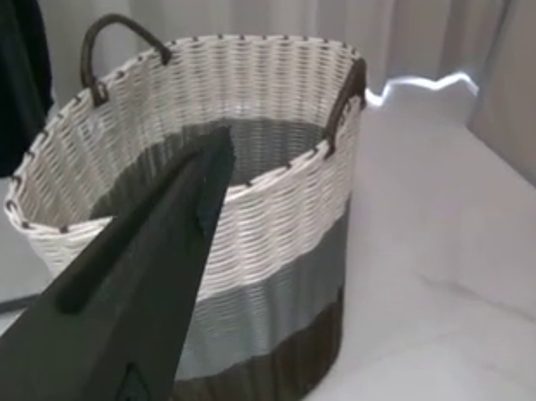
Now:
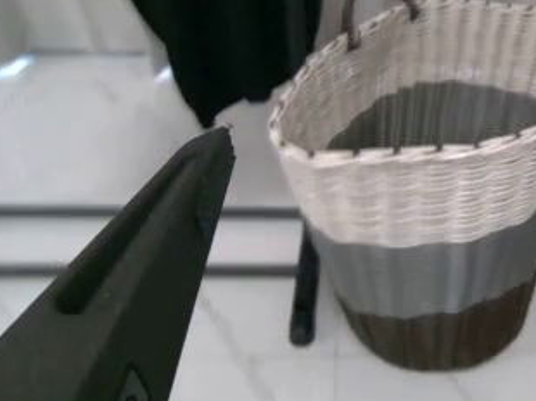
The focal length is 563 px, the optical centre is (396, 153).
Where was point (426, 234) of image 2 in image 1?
[216, 282]
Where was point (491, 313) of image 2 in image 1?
[304, 343]
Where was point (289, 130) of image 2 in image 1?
[35, 205]
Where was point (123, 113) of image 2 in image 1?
out of view
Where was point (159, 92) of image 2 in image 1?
out of view
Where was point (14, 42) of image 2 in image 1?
out of view
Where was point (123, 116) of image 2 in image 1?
out of view
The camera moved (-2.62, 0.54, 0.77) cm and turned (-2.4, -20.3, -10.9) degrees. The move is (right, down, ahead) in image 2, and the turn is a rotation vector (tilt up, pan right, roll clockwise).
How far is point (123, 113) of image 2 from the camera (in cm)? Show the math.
Same point in image 1: out of view, so can't triangulate
Depth by eye ≈ 131.5 cm
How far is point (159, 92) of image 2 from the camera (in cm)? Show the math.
Same point in image 1: out of view, so can't triangulate
Depth by eye ≈ 138.7 cm
